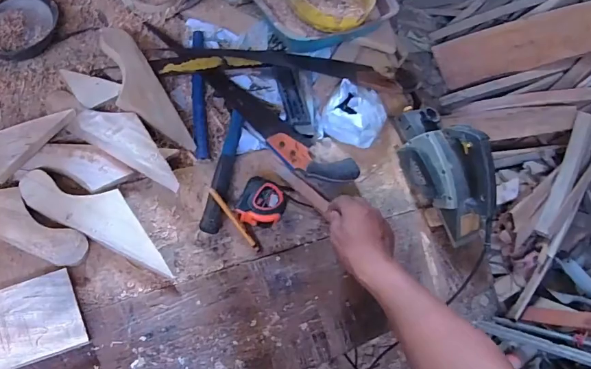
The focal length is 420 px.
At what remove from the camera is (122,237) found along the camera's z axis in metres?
0.537

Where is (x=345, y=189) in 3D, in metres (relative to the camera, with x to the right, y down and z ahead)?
(0.087, 0.007, 0.733)

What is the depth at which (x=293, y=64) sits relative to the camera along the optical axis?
763 mm

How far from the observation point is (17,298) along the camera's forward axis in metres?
0.450

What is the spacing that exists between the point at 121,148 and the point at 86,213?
109mm

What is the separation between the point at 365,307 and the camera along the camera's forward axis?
706 mm

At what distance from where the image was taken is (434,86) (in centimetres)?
198.7

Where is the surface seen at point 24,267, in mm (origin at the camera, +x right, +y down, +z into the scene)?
(-375, 104, 491)

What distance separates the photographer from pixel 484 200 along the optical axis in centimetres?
69.4

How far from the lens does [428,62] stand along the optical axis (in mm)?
2076

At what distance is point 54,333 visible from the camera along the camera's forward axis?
0.449 meters

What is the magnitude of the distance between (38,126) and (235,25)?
41.2cm

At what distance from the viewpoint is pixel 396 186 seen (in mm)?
786

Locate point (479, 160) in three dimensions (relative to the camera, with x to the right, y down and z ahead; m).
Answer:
(0.322, -0.054, 0.687)
